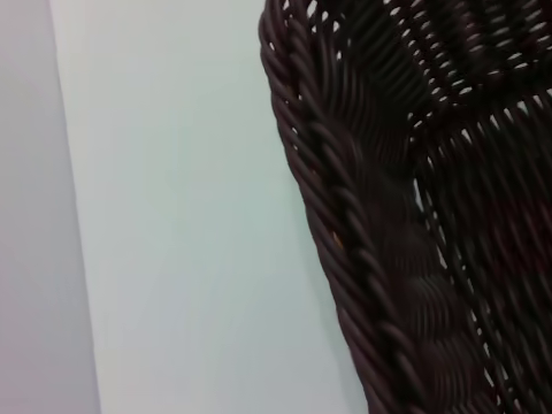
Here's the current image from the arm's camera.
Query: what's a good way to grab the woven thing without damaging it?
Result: grip its thick braided rim gently but firmly, and avoid squeezing the thinner woven sides.
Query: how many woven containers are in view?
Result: there's just one.
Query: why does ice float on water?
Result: ice is less dense than liquid water because water expands when it freezes.
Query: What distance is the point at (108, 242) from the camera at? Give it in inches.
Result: 16.5
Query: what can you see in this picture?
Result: there's a dark brown woven basket on a plain white surface.
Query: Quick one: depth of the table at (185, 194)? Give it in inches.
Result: 16.2
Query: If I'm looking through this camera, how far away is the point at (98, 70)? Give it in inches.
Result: 18.5
